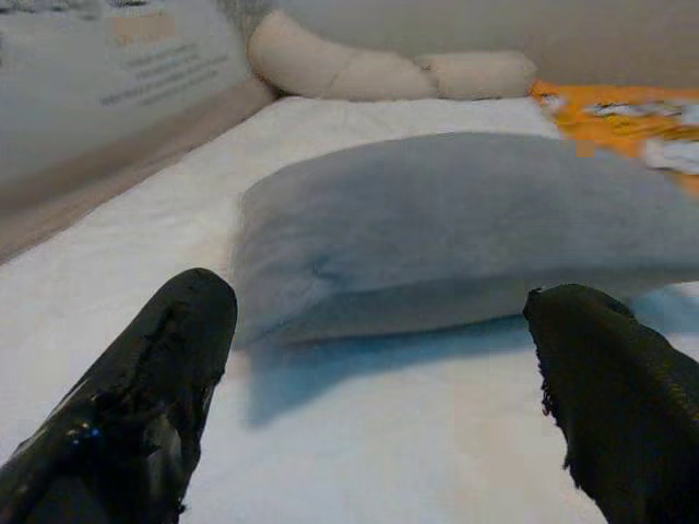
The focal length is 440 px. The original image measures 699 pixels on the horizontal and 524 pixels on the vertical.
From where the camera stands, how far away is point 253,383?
13.92 inches

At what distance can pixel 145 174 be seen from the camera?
0.74 m

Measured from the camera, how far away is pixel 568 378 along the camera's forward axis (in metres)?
0.09

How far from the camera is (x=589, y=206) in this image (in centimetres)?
32.4

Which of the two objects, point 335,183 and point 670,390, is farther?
point 335,183

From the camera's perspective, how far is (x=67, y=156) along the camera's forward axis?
61.3cm

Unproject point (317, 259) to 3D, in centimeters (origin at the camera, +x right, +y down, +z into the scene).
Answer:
(-2.0, 0.0, 28.2)

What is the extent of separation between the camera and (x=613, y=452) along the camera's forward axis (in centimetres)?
7.2

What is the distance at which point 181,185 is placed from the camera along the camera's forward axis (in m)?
0.71

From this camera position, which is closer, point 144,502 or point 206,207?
point 144,502

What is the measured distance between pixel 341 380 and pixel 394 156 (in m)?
0.18

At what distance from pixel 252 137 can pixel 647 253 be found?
0.76 m

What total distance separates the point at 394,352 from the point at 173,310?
1.032ft

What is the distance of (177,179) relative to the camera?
730 millimetres

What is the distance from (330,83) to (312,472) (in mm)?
1041

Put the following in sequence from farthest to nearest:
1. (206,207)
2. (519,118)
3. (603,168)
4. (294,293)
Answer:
(519,118) → (206,207) → (603,168) → (294,293)

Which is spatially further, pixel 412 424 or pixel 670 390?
pixel 412 424

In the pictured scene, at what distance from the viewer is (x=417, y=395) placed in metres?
0.34

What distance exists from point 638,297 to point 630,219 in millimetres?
138

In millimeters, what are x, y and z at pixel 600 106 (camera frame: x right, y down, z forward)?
(546, -333, 967)

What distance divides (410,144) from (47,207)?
504 millimetres

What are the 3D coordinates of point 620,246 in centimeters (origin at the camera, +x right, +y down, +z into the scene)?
(19.5, -0.9, 31.9)

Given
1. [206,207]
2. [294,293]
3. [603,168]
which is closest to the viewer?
[294,293]
